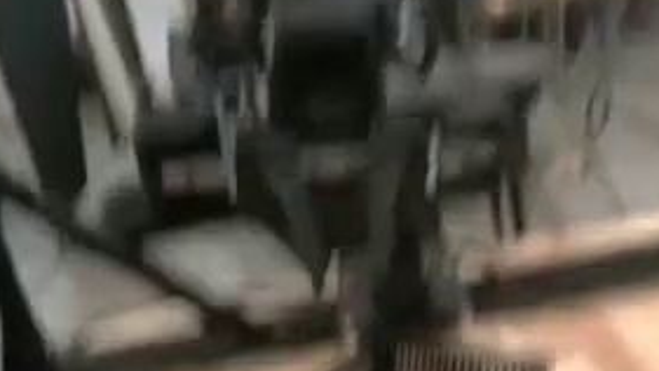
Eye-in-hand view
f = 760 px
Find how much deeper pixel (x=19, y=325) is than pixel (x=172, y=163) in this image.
12.5 in
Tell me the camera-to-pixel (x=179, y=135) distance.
15.0 in
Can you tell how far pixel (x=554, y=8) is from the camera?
171.2 in
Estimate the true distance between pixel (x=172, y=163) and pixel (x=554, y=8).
169.3 in
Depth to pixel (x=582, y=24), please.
172.5 in
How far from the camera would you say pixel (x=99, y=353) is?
30.2 in
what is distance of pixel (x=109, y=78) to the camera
160.9 in
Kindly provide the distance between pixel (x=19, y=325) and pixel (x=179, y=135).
16.3 in
